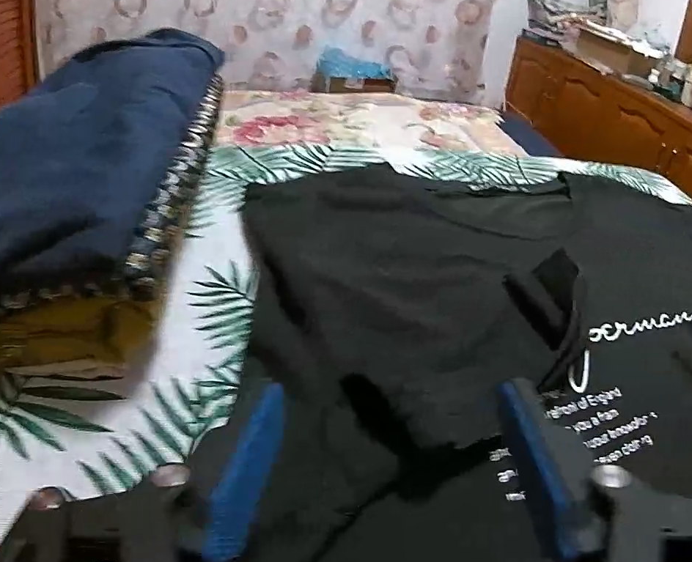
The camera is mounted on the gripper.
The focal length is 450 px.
Prompt: Determine the distance from the bed near (123, 415) to the spot at pixel (284, 519). A rough figure will do. Use a full sentence. Answer 'N/A' if you can't see it.
Response: Going straight from the bed near (123, 415) to the spot at pixel (284, 519) covers 8 cm.

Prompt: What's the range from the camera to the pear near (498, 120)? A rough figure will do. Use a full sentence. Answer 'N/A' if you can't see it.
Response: N/A

Prompt: Give a pixel on the black T-shirt, and its distance along the optical axis in cm. Answer 'N/A' if you can't see it.
Response: (437, 298), 24 cm

